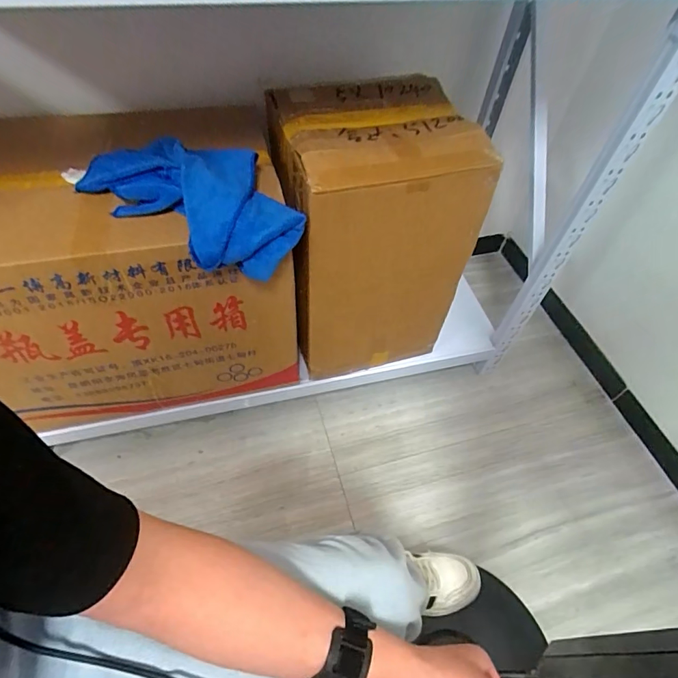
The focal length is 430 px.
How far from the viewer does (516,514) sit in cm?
100.4

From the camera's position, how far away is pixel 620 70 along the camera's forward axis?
978mm

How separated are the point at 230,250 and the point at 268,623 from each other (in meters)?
0.443

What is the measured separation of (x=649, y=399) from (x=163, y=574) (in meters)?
1.220

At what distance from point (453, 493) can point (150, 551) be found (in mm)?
850

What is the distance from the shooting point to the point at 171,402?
92.4 cm

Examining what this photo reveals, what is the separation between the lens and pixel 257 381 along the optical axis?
945 millimetres

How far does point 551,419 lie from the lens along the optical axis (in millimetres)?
1157

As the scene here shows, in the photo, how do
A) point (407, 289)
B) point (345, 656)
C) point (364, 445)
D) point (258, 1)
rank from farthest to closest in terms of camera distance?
point (364, 445), point (407, 289), point (258, 1), point (345, 656)

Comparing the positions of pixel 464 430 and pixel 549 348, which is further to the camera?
pixel 549 348

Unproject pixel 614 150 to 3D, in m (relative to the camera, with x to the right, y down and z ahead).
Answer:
(0.429, -0.294, 0.670)

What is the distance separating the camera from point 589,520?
39.63 inches

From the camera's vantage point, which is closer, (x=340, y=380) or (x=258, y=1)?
(x=258, y=1)

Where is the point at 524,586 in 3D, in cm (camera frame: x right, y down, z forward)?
(39.7, 53.0, 92.0)

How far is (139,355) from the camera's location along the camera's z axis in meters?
0.774

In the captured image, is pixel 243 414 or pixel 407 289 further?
pixel 243 414

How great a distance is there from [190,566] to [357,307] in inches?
22.19

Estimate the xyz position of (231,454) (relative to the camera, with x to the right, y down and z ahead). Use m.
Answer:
(-0.262, 0.281, 1.047)

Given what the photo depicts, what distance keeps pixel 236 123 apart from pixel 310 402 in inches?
26.28

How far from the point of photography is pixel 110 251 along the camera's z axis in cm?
59.8

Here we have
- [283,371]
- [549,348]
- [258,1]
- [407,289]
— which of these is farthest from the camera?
[549,348]

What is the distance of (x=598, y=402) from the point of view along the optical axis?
1199 millimetres

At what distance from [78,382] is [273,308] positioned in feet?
1.266
